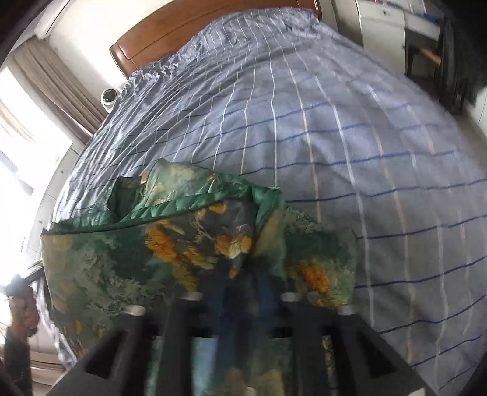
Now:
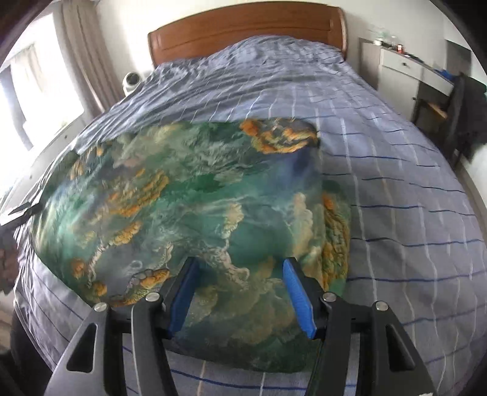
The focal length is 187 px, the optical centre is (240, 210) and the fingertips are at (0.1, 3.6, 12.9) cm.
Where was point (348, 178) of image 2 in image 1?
[351, 200]
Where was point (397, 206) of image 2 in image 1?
[413, 231]
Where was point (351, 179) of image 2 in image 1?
[352, 200]
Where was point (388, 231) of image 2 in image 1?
[400, 269]
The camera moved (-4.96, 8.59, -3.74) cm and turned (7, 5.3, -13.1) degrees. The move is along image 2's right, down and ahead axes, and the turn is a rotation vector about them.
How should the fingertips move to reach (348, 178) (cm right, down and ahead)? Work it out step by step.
Same point in image 1: (351, 200)
Lens distortion: too large to triangulate
Depth by eye ≈ 23.2 cm
Right of the camera ≈ 15.4 cm
Down from the camera ≈ -4.6 cm
Offset = (right, down, depth) - fingertips = (15.4, -4.6, 23.2) - (0.1, 3.6, 12.9) = (15.3, -8.2, 10.3) cm
Between the fingers? no
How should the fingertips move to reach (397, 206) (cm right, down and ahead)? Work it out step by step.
Same point in image 1: (413, 231)
Lens distortion: too large to triangulate
Depth by eye ≈ 18.8 cm
Right of the camera ≈ 21.5 cm
Down from the camera ≈ -0.5 cm
Offset = (right, down, depth) - fingertips = (21.5, -0.5, 18.8) - (0.1, 3.6, 12.9) = (21.4, -4.1, 5.9) cm
Between the fingers? no
